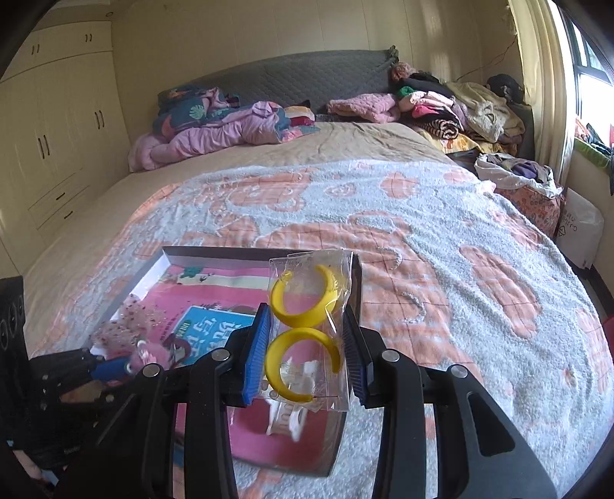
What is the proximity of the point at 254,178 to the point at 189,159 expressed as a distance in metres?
0.800

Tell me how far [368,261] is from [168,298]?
27.7 cm

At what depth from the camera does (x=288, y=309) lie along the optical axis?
4.42 inches

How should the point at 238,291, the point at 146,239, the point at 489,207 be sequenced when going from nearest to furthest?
the point at 238,291 < the point at 489,207 < the point at 146,239

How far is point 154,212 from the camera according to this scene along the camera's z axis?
551mm

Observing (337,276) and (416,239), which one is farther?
(416,239)

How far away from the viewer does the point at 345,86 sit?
4.783 ft

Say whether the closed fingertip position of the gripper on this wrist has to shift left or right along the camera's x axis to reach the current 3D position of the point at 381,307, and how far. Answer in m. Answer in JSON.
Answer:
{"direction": "right", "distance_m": 0.081}

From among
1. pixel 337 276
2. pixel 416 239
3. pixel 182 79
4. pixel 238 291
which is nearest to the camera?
pixel 337 276

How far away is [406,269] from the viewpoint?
0.277m

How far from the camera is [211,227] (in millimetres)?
427

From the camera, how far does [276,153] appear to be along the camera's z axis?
2.808ft

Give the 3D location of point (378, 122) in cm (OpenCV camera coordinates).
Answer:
(44.7, -78.8, 122.7)

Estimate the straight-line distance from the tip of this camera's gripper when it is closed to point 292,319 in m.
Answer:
0.029

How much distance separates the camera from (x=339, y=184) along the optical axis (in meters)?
0.520

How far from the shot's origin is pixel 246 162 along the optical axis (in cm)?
82.4

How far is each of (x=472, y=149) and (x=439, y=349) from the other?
56.14 inches

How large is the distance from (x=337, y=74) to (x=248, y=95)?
0.732 meters

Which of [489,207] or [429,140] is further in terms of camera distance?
[429,140]

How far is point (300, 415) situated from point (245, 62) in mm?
2326

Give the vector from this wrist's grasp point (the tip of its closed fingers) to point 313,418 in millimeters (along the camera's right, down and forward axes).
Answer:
(6, 98, 27)

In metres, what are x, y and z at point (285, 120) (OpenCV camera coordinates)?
(-0.096, -0.657, 1.045)

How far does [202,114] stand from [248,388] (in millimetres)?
1449

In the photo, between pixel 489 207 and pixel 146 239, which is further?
pixel 146 239

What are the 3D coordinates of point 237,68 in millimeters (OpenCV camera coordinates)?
(-576, -1573, 1506)

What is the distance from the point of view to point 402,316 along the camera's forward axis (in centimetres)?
22.4

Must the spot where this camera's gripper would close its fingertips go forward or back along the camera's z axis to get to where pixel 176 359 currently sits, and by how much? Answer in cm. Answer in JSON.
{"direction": "forward", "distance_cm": 6.0}
